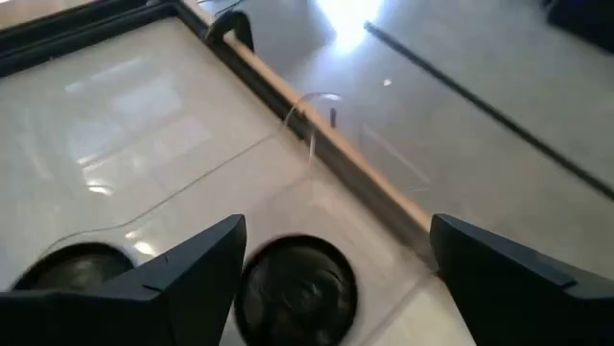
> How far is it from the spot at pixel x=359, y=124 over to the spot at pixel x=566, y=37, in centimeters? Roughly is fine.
About 154 centimeters apart.
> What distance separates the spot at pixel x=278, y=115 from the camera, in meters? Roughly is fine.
That's 0.39 meters.
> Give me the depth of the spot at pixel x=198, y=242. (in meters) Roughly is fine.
I'd say 0.08 meters.
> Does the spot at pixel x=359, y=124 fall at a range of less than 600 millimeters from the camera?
no
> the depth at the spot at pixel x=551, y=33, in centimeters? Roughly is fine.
Roughly 190 centimeters.
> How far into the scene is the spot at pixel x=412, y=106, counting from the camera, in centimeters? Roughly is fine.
Approximately 148 centimeters.
